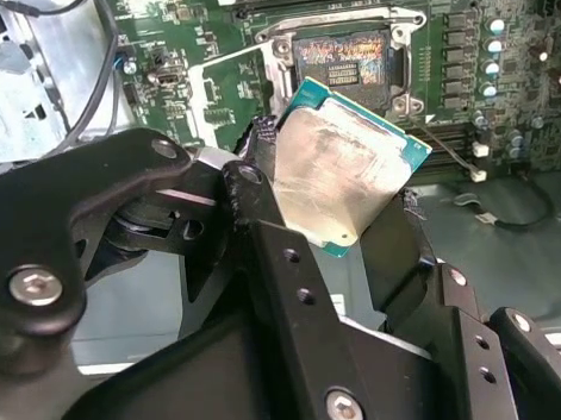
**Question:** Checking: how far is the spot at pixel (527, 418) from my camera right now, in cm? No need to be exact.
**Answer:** 10 cm

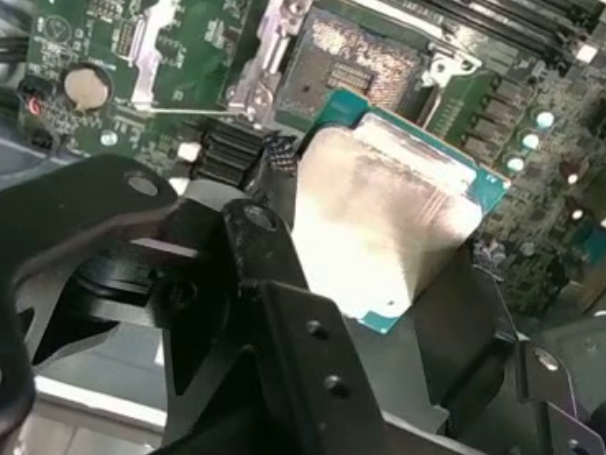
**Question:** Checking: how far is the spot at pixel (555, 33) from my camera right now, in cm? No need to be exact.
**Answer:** 29 cm

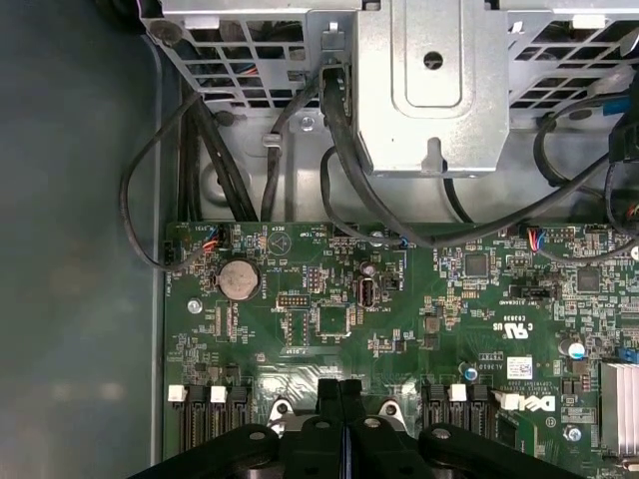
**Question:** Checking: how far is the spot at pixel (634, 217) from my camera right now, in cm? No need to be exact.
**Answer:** 20 cm

